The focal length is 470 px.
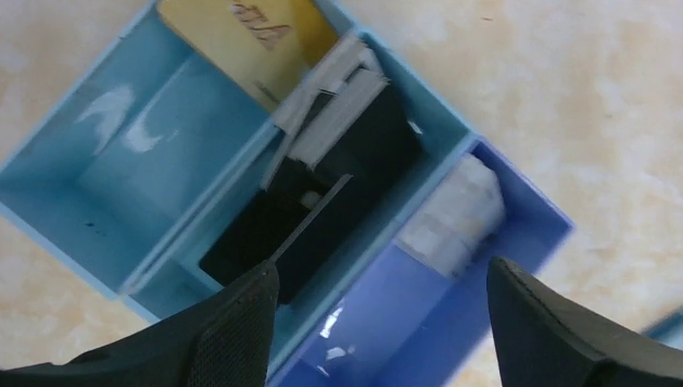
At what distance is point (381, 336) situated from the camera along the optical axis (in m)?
0.301

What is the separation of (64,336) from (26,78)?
0.150m

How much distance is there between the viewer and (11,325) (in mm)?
289

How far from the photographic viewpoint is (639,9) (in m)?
0.300

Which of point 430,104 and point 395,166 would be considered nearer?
point 430,104

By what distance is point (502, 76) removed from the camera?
0.975 feet

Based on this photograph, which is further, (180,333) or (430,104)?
(430,104)

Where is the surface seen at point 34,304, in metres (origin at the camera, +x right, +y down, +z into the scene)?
(-0.179, 0.066, 0.289)

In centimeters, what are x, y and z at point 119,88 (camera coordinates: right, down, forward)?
(-10.9, -5.2, 24.3)

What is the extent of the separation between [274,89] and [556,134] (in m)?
0.187

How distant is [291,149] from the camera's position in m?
0.215

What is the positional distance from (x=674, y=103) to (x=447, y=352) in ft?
0.774

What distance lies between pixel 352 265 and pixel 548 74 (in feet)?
0.618

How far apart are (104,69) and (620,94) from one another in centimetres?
30.6

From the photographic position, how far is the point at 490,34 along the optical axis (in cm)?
29.5

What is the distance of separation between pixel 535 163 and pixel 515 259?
80mm

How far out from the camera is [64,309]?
290 millimetres

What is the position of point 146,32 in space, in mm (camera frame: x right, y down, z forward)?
(-88, -73, 223)

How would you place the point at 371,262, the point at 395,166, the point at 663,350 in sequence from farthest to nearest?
the point at 395,166, the point at 371,262, the point at 663,350

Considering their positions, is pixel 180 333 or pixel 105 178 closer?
pixel 180 333

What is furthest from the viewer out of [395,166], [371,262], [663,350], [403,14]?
[403,14]

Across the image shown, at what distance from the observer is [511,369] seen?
107 mm

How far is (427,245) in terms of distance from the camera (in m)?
0.224
